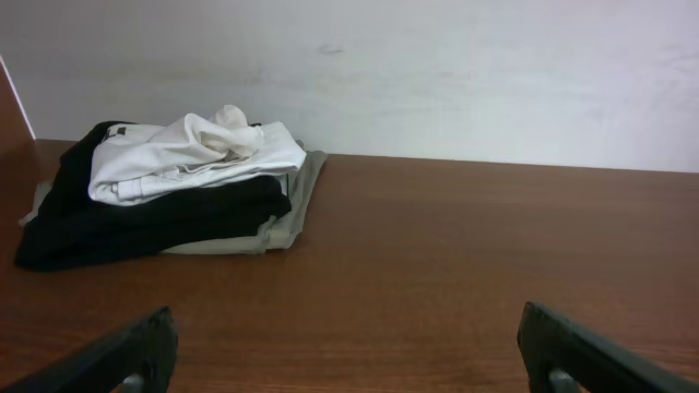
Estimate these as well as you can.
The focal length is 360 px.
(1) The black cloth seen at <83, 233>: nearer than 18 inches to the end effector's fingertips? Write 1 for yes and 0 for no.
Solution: 1
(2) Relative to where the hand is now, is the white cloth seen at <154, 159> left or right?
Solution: left
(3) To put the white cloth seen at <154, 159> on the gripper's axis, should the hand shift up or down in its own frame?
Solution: down
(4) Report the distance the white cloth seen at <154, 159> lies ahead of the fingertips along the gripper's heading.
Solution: 10.1 inches
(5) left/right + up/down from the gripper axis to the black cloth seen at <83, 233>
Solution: left 10.1 inches and down 4.2 inches
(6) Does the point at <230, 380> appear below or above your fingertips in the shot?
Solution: below
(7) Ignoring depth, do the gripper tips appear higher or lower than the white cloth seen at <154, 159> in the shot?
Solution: lower
